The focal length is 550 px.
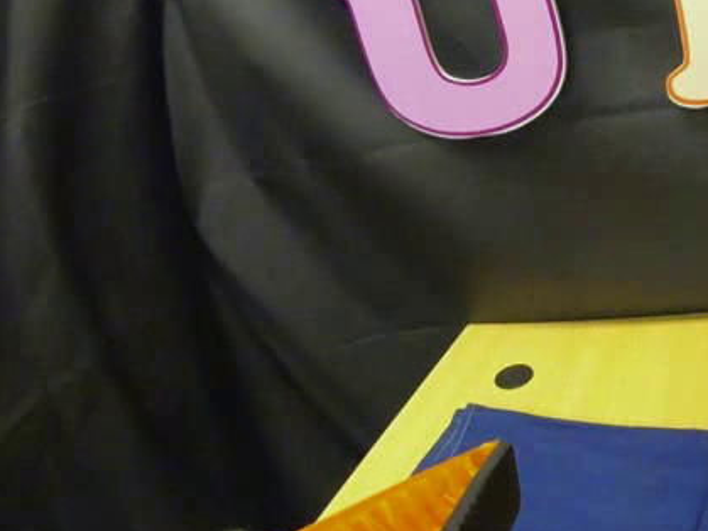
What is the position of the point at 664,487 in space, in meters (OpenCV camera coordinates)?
(0.250, 0.237, 0.391)

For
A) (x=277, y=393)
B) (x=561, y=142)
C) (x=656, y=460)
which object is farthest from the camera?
(x=277, y=393)

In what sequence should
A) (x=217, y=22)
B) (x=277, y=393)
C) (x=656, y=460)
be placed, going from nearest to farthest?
(x=656, y=460), (x=217, y=22), (x=277, y=393)

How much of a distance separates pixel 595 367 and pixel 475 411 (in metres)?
0.17

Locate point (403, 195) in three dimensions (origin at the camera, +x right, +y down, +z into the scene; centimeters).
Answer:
(6.6, -10.7, 73.6)

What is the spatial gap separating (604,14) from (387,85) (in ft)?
0.95

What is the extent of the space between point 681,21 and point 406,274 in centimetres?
54.6

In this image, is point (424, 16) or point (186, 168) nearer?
point (424, 16)

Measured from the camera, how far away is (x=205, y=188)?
0.98 metres

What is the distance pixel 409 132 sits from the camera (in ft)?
2.23

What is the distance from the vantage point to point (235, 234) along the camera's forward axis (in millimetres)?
970

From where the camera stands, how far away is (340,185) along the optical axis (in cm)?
78.7

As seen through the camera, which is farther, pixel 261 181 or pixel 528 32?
pixel 261 181

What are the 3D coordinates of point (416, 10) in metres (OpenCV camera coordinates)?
(0.046, -0.340, 0.593)

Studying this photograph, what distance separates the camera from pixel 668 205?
20.85 inches

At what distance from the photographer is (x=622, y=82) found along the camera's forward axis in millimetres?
492

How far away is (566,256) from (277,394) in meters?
0.68

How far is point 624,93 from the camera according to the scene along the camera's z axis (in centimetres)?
49.7

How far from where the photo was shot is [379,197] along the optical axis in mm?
759

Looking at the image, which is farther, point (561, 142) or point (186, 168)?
point (186, 168)

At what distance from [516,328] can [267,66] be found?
0.58 m

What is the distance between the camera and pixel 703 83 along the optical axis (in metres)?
0.44

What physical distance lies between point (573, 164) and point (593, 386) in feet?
1.00
